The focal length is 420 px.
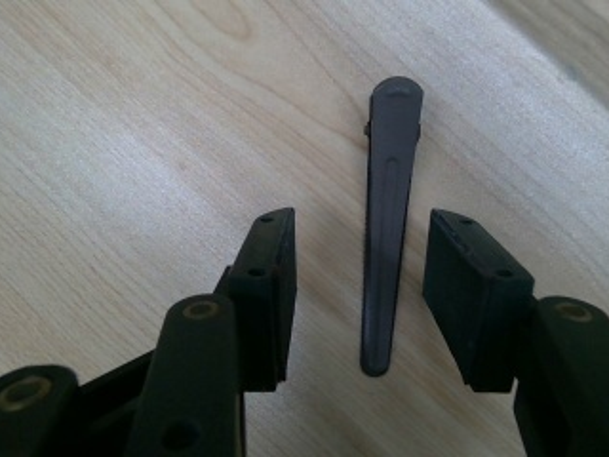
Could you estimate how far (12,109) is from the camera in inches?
5.01

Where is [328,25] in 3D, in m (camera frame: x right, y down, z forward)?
(0.007, -0.055, 0.113)

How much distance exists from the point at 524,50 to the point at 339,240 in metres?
0.070

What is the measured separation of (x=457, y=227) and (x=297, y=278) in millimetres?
49

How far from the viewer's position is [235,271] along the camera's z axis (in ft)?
0.241

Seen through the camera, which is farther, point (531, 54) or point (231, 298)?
point (531, 54)

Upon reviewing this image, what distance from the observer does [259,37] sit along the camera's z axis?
115 mm

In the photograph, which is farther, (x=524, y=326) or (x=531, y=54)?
(x=531, y=54)

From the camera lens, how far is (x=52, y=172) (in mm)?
127

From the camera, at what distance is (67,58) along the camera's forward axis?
0.407 ft

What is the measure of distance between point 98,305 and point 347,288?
2.93 inches

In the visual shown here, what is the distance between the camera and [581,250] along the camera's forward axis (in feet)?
0.348

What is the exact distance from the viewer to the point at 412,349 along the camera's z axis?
0.374 feet

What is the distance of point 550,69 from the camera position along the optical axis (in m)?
0.105

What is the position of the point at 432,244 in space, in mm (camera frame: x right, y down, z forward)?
(32, 4, 102)

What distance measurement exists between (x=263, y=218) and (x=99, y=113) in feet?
0.218

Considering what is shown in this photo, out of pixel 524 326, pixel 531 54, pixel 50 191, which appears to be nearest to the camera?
pixel 524 326

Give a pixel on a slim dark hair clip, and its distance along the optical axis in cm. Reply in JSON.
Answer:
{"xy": [389, 181], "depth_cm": 10.5}
